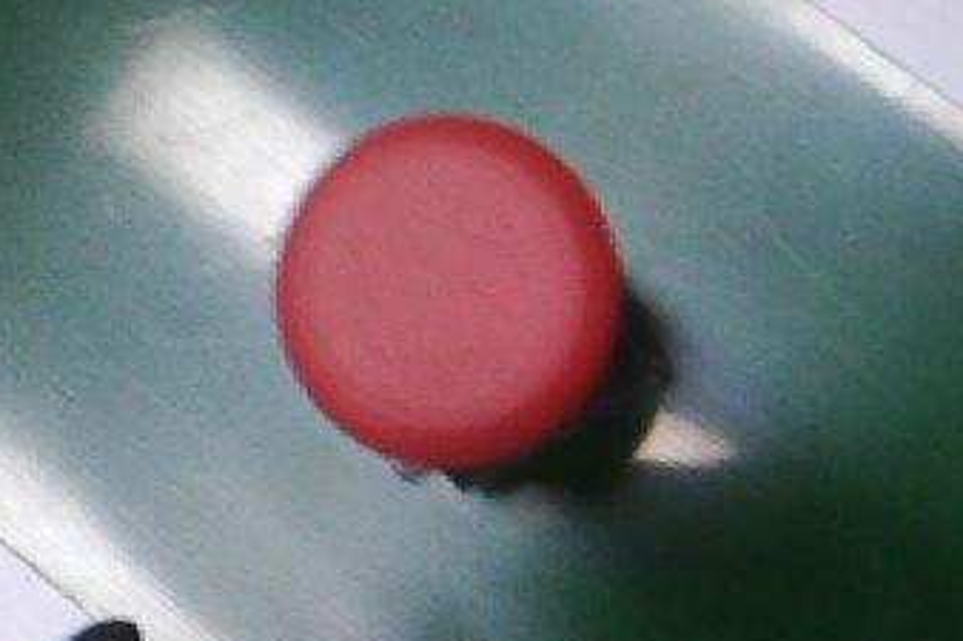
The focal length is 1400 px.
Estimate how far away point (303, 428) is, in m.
0.222
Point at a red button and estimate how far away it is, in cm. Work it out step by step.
Position in the image: (448, 292)
Edges: (328, 170), (572, 413)
Size in pixels = sqrt((572 - 328)**2 + (413 - 170)**2) = 344 px
Physical size ~ 3.5 cm
Depth = focal length * physical size / size in pixels = 1400 * 3.5 / 344 = 14.2 cm
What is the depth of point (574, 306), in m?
0.135
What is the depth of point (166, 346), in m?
0.225
